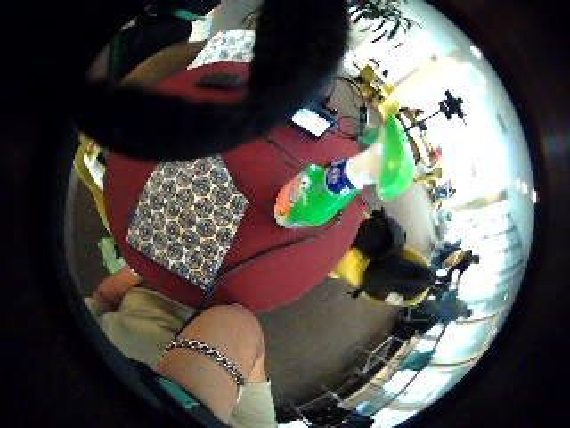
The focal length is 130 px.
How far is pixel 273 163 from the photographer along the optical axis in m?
0.348

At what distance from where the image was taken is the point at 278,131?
1.231 ft
